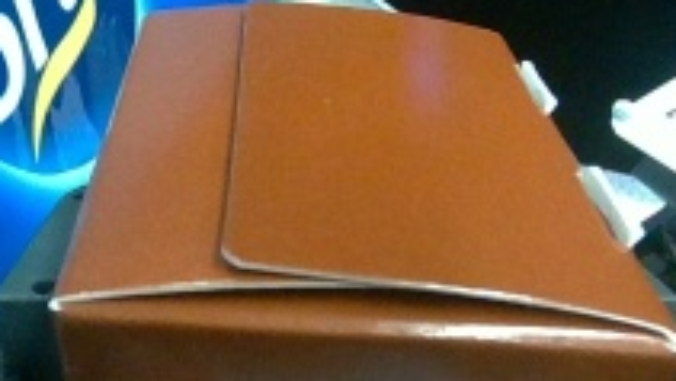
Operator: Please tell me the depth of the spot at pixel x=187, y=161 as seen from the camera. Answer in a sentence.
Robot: From the viewpoint of this photo, the spot at pixel x=187, y=161 is 3.0 inches away.
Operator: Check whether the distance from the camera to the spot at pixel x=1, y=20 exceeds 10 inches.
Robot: no
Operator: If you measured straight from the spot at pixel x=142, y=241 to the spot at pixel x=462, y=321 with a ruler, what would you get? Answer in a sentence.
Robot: The straight-line distance between the spot at pixel x=142, y=241 and the spot at pixel x=462, y=321 is 1.2 inches.
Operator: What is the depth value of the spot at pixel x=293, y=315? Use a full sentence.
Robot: The distance between the camera and the spot at pixel x=293, y=315 comes out to 2.5 inches.
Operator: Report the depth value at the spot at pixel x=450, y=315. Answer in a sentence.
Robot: The camera sees the spot at pixel x=450, y=315 at a depth of 2.6 inches.
